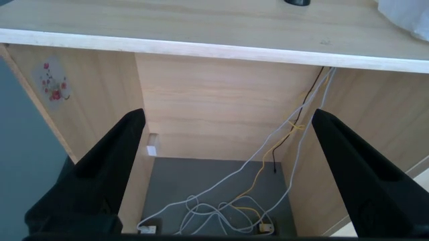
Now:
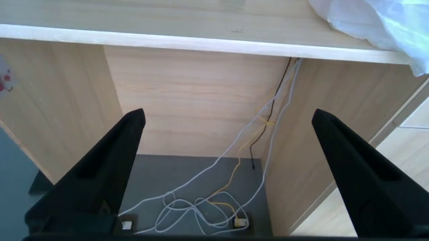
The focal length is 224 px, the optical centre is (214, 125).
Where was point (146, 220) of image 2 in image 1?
[170, 225]
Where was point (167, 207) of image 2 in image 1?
[191, 212]
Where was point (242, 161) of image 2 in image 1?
[266, 165]
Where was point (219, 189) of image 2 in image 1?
[242, 193]
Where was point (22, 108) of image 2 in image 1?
[74, 116]
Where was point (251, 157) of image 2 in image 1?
[273, 161]
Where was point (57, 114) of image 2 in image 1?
[99, 121]
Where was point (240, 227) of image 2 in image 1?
[265, 233]
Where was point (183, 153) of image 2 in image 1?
[203, 156]
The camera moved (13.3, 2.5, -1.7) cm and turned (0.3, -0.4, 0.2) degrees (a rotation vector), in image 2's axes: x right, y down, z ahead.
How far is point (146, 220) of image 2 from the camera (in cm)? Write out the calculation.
Same point in image 1: (170, 225)
Lens distortion: small
Without the rotation = (170, 225) rotated by (-0.3, 0.4, -0.2) degrees = (172, 226)
Disparity in x = 172 - 146 = 26 px
Pixels from centre = 172 - 214 = -42 px
Depth = (focal length * move right - pixels from centre * move ahead) / disparity = (224 * 13.3 - (-42) * (-1.7)) / 26 = (2979.2 - 71.4) / 26 = 2907.8 / 26 = 111.8 cm
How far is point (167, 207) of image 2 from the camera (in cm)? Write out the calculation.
Same point in image 1: (191, 212)
Lens distortion: small
Without the rotation = (191, 212) rotated by (-0.3, 0.4, -0.2) degrees = (193, 213)
Disparity in x = 193 - 167 = 26 px
Pixels from centre = 193 - 214 = -21 px
Depth = (focal length * move right - pixels from centre * move ahead) / disparity = (224 * 13.3 - (-21) * (-1.7)) / 26 = (2979.2 - 35.7) / 26 = 2943.5 / 26 = 113.2 cm
